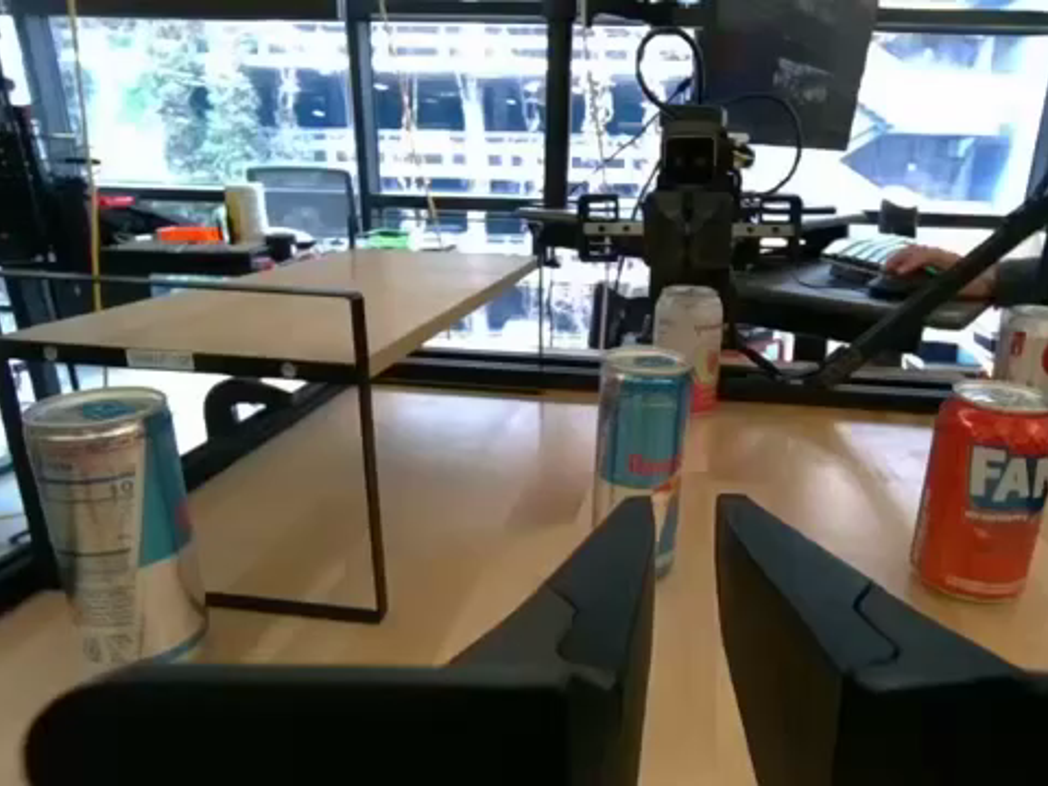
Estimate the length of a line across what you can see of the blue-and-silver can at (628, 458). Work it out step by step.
Physical size: about 4.7 cm
Opposite edges: (596, 456), (679, 463)
Size in pixels = sqrt((679 - 596)^2 + (463 - 456)^2) = 83 px
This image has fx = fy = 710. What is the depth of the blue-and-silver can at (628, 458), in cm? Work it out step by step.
Depth = focal length * physical size / size in pixels = 710 * 4.7 / 83 = 40.2 cm
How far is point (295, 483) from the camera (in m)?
0.539
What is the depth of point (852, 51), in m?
1.261
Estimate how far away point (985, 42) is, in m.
3.063
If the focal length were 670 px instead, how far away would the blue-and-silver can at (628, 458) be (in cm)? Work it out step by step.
Depth = focal length * physical size / size in pixels = 670 * 4.7 / 83 = 37.9 cm
